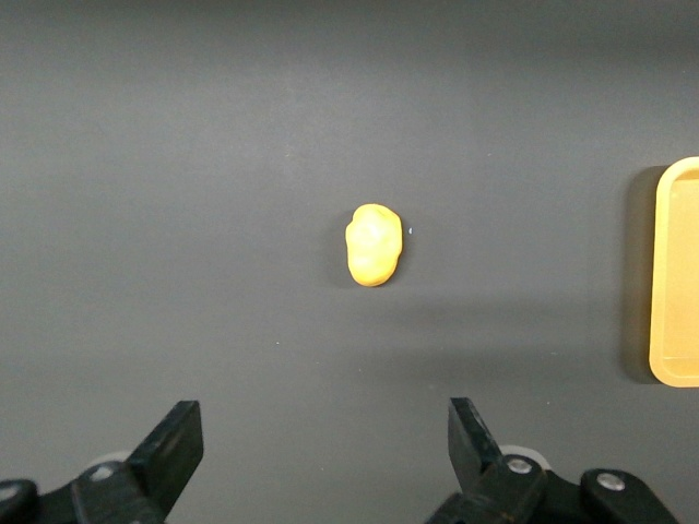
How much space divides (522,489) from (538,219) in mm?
458

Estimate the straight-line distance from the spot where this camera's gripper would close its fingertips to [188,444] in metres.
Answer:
0.05

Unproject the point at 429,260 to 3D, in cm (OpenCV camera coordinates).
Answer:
(9.4, -0.8, 51.7)

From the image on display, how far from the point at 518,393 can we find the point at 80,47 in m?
0.68

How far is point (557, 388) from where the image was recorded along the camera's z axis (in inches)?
20.85

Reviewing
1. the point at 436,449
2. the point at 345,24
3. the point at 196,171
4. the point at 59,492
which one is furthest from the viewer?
the point at 436,449

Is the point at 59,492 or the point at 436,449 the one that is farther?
the point at 436,449

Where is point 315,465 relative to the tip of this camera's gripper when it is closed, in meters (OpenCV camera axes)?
(-0.040, 0.204, 0.400)

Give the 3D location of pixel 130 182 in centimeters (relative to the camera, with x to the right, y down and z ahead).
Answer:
(-27.7, -10.4, 52.4)

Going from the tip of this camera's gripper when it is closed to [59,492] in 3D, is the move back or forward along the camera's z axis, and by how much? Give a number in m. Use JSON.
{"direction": "back", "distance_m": 0.058}

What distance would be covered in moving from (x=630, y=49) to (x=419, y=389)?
464mm

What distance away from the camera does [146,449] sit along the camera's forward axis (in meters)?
0.12

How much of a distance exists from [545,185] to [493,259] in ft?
0.35

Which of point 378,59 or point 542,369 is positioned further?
point 542,369

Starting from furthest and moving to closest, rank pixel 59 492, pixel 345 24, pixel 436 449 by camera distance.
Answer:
pixel 436 449, pixel 345 24, pixel 59 492

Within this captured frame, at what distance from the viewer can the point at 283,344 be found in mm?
543

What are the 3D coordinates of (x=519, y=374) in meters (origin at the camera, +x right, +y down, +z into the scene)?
(0.209, 0.136, 0.530)

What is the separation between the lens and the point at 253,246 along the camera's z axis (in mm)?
527

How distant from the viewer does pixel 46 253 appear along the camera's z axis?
54.3cm

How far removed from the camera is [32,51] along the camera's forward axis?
0.51 meters

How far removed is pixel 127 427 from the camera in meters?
0.57

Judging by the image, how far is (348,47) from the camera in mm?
487

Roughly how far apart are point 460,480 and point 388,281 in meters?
0.39

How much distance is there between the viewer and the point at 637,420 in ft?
1.74

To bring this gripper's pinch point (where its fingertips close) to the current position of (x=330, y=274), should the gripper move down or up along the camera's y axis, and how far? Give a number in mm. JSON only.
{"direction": "up", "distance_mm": 52}

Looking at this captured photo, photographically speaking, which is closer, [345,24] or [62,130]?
[345,24]

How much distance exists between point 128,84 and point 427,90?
14.12 inches
